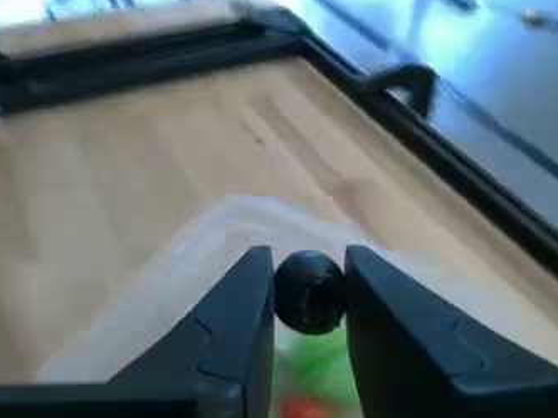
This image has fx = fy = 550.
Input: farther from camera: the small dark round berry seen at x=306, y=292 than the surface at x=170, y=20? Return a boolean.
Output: false
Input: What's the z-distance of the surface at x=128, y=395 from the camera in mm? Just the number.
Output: 35
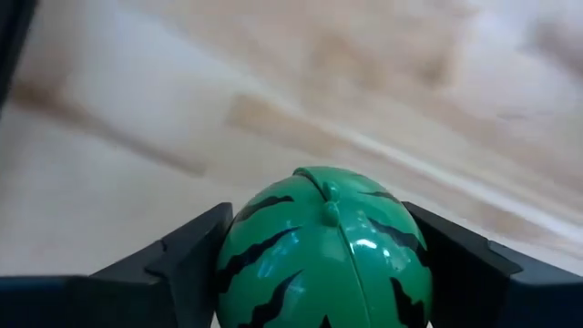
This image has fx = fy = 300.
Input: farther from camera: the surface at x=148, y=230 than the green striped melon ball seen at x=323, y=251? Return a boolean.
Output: true
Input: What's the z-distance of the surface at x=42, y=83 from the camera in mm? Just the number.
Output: 116
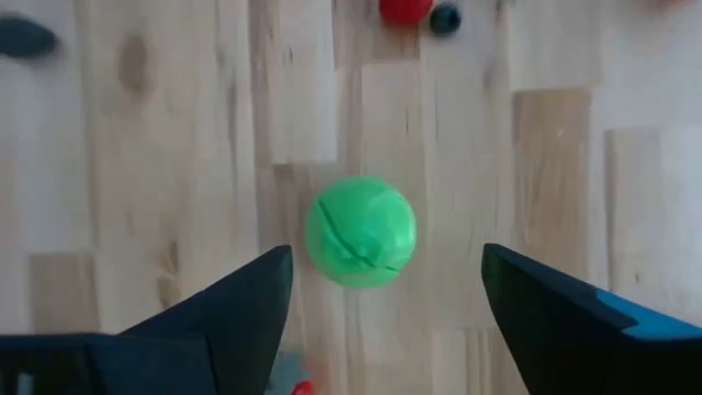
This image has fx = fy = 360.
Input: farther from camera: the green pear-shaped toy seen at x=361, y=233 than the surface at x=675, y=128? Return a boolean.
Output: false
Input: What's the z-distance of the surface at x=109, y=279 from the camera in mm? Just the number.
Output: 192
